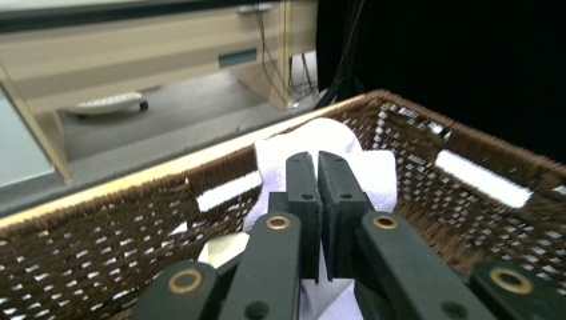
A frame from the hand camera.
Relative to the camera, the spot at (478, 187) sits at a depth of 27.1 centimetres.
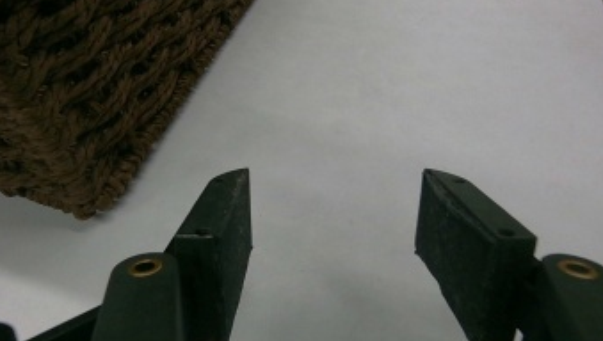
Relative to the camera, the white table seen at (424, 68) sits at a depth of 20.9 centimetres.
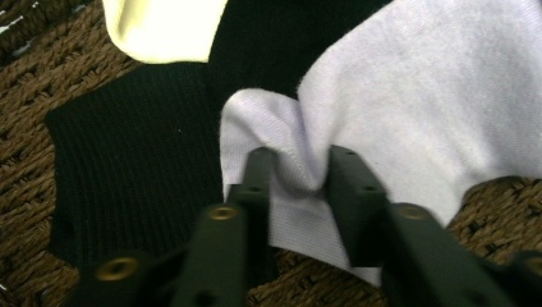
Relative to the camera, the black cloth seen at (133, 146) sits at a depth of 11.9 centimetres.
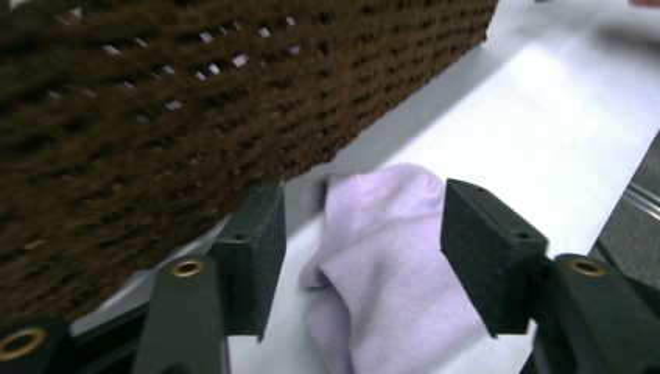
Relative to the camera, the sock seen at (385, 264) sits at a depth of 14.9 centimetres.
